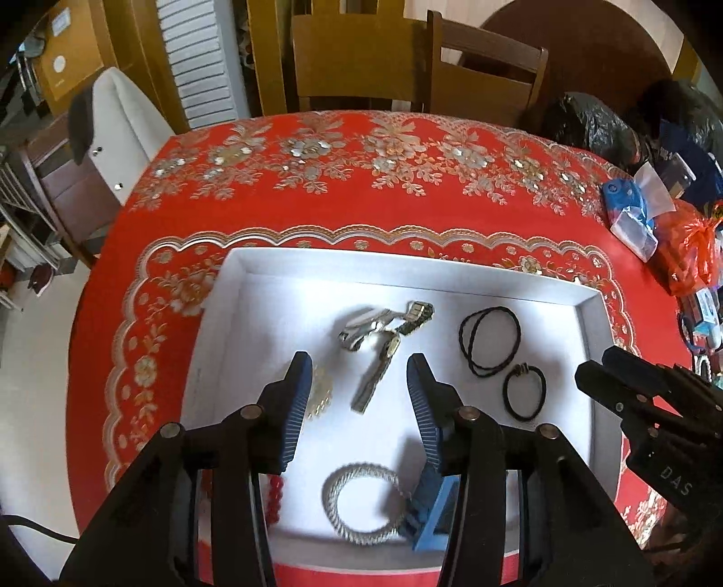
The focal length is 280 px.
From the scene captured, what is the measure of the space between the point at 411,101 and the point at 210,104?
0.645m

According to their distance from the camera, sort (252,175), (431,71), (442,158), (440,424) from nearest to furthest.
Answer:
1. (440,424)
2. (252,175)
3. (442,158)
4. (431,71)

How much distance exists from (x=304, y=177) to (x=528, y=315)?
0.874ft

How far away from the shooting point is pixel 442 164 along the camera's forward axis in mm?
307

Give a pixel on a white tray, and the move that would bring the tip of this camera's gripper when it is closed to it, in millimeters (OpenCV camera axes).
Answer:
[406, 274], offset (37, -51, 80)

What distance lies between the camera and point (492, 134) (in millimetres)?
365

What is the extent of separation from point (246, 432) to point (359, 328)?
118 mm

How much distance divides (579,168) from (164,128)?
3.124 ft

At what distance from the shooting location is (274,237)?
243 mm

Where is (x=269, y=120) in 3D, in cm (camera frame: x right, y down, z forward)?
(-13.3, -26.4, 34.6)

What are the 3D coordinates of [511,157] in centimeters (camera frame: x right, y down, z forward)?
(23.2, -20.8, 33.6)

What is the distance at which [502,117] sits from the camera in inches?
25.30

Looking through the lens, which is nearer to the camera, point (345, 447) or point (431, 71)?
point (345, 447)

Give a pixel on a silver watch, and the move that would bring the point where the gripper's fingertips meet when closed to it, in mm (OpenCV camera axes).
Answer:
[391, 347], offset (23, 2, 62)

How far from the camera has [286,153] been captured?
0.304 metres

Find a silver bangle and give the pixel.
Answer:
[361, 503]

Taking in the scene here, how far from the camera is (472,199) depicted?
0.281 m

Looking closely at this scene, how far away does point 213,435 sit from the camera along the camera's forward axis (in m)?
0.071

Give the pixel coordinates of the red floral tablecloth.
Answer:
(361, 180)

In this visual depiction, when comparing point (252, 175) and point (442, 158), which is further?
point (442, 158)

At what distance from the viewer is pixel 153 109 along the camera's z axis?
0.429 m
